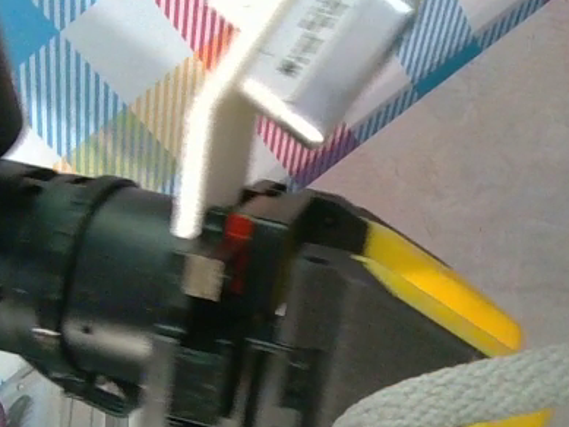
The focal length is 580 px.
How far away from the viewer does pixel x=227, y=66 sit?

13.7 centimetres.

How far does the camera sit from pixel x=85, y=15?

56.5 centimetres.

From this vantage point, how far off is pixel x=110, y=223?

15.0 centimetres.

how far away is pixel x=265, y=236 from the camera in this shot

13.8 centimetres.

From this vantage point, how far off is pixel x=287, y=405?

12.7 centimetres.

